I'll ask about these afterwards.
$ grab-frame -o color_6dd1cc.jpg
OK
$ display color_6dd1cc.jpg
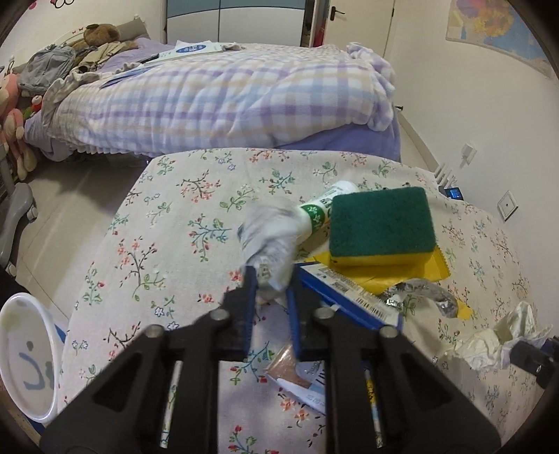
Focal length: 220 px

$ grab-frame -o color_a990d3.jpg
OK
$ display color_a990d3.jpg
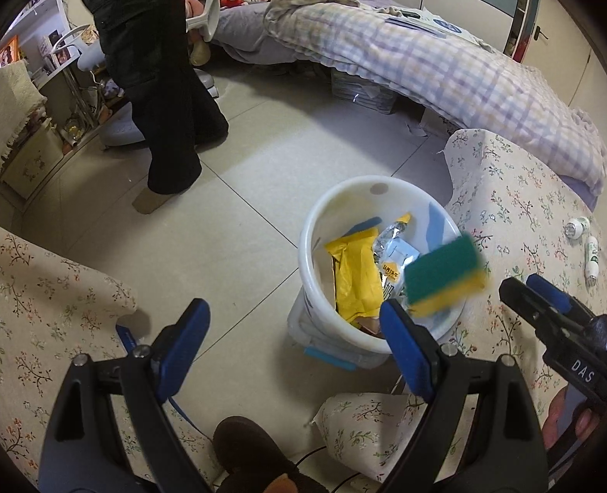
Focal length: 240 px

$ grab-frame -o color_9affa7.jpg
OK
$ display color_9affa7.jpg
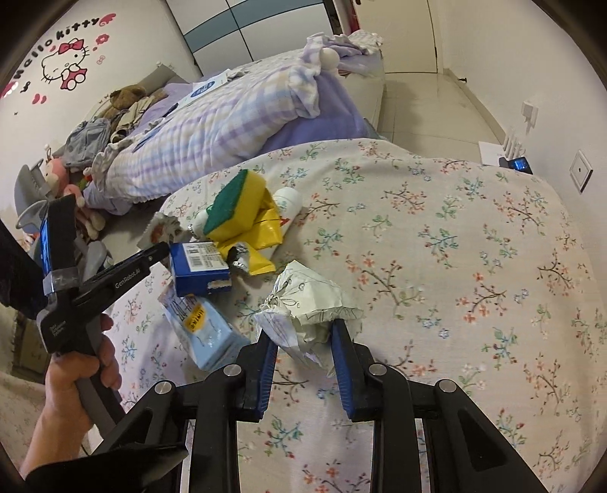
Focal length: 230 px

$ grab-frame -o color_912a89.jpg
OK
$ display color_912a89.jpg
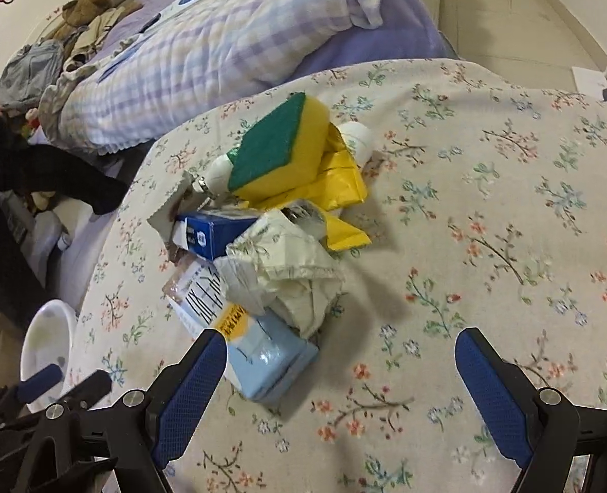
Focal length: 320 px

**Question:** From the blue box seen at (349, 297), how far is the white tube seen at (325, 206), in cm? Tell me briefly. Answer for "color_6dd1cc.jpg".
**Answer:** The distance is about 9.6cm.

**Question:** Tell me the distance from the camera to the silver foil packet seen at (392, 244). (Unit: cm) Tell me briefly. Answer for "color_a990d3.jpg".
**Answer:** Its depth is about 28.0cm.

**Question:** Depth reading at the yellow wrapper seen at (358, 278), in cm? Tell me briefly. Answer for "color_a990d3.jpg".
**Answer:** Approximately 26.2cm.

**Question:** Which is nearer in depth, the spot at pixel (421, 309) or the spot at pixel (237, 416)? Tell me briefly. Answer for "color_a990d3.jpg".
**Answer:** Going with the spot at pixel (421, 309).

